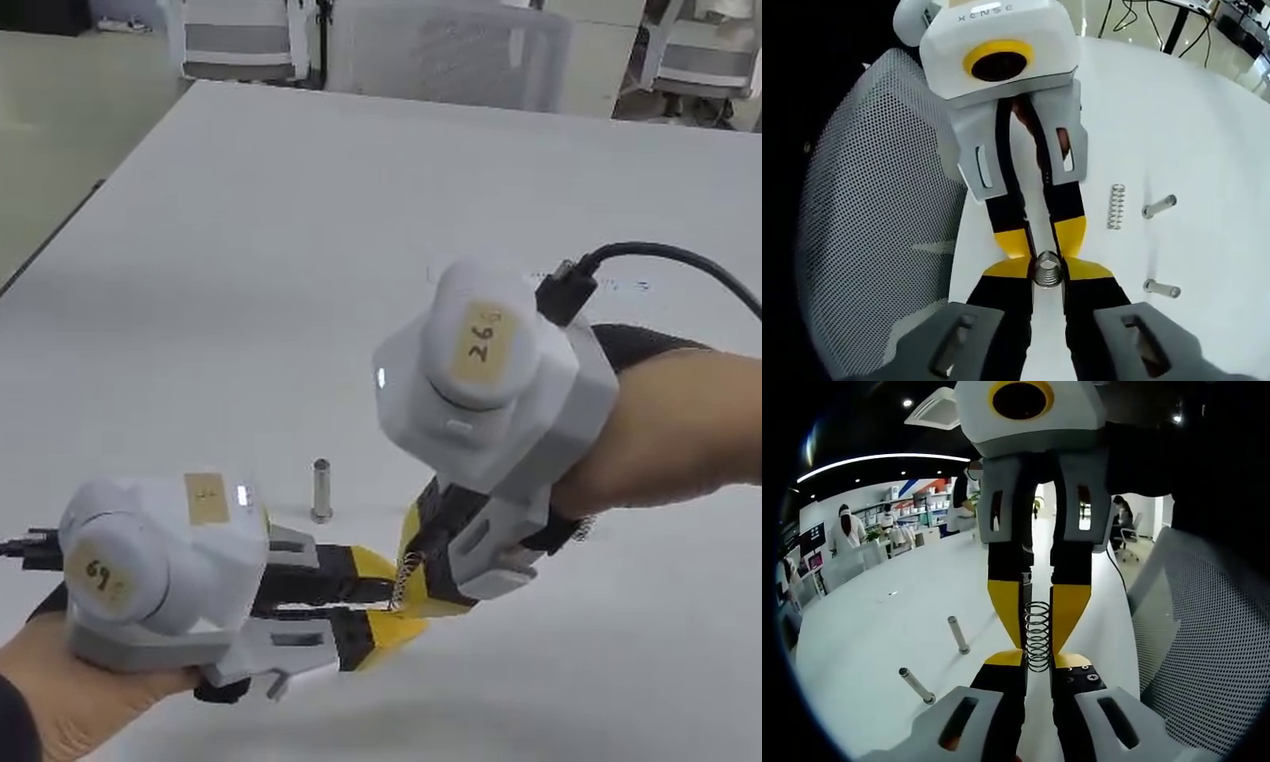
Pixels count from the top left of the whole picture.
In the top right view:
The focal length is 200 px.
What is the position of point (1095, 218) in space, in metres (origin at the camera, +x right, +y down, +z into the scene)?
(0.091, 0.033, 0.216)

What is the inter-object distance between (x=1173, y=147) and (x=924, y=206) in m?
0.359

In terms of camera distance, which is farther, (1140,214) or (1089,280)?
(1140,214)

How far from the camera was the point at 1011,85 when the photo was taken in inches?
3.47

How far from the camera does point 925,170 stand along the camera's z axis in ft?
0.742

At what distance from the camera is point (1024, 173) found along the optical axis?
0.812 feet

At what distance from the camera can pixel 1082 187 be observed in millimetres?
231

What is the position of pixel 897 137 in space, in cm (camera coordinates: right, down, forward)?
(-13.1, -5.5, 18.6)

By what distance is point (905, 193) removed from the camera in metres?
0.205

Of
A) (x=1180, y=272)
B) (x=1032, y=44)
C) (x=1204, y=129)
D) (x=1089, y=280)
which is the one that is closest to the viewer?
(x=1032, y=44)

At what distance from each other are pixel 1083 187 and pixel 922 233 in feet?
0.675

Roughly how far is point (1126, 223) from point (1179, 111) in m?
0.245

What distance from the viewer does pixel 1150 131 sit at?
0.246 metres

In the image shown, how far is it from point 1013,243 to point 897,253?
0.156m

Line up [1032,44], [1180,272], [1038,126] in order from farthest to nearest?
[1180,272] → [1038,126] → [1032,44]

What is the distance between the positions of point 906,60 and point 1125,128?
0.299 meters

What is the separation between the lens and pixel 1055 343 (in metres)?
0.169

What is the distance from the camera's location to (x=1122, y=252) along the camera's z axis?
0.197m

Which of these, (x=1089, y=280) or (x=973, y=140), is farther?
(x=973, y=140)

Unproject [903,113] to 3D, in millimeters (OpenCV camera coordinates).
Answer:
(-127, -82, 185)

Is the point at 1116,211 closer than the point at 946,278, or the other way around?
the point at 1116,211

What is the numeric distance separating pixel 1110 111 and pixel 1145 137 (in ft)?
0.220

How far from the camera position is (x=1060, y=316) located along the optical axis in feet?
0.592
